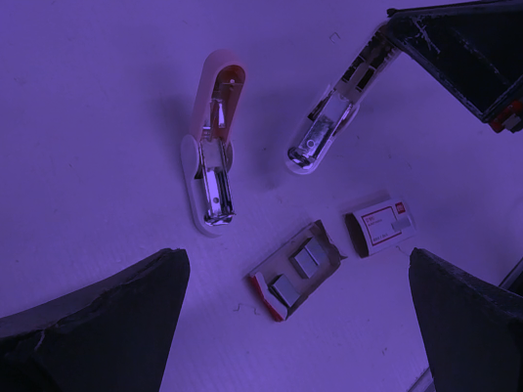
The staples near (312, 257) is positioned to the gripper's right.
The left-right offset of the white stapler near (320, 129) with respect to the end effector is 0.015m right.
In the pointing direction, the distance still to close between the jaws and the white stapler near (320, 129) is 0.124m.
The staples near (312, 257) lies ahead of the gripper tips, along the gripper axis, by 0.074m.
